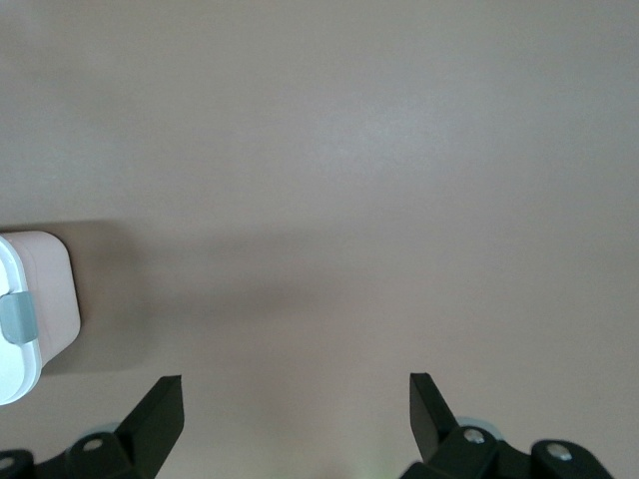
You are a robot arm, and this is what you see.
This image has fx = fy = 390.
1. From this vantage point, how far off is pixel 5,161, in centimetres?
60.0 cm, roughly.
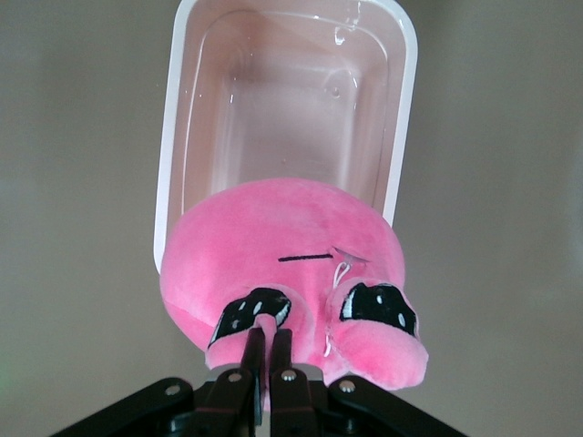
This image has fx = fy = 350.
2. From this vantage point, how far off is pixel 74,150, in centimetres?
47.9 cm, roughly.
